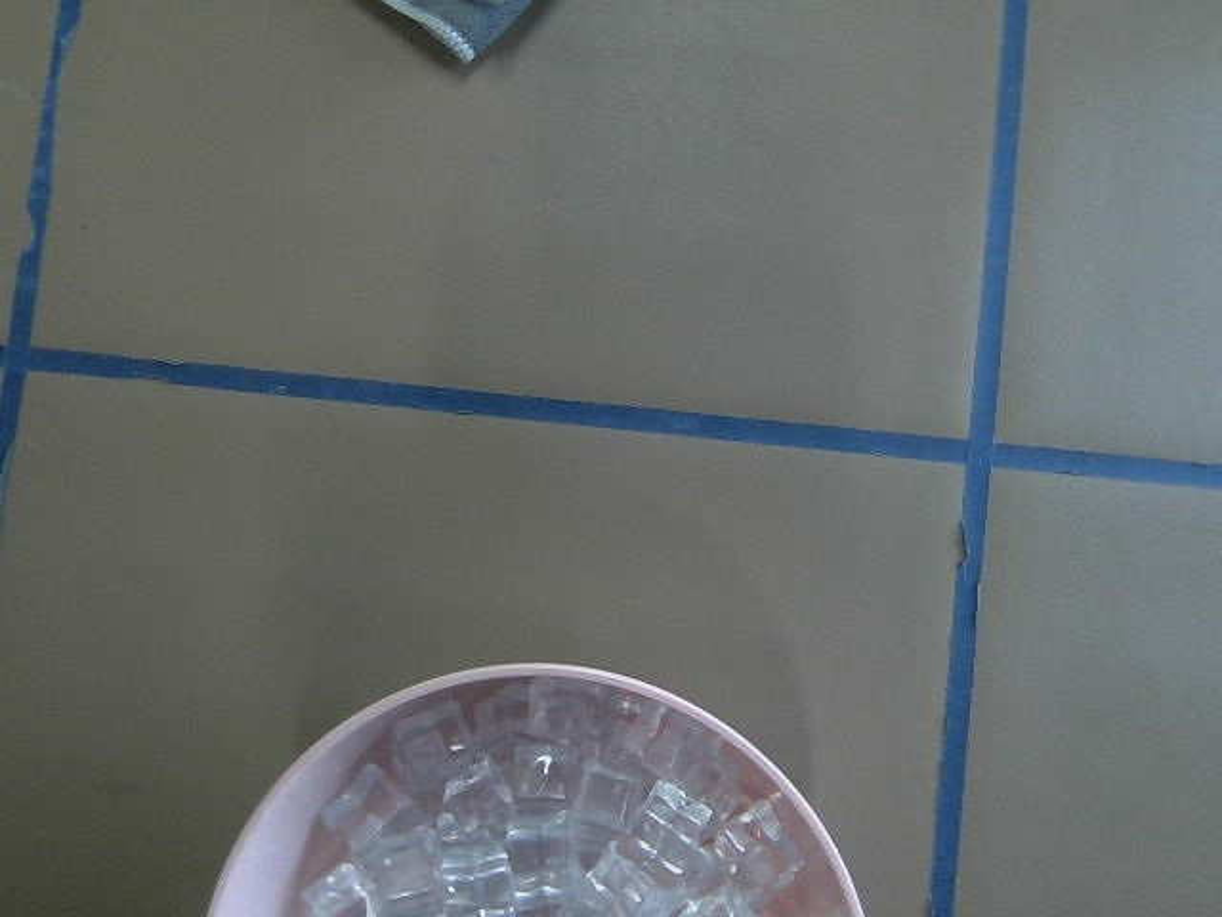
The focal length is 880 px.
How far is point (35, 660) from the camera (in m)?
0.365
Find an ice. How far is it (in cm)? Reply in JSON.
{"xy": [371, 801], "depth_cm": 30.8}
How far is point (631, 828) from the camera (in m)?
0.301
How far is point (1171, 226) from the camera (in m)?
0.366
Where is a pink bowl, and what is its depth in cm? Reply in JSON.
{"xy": [281, 849], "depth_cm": 28.9}
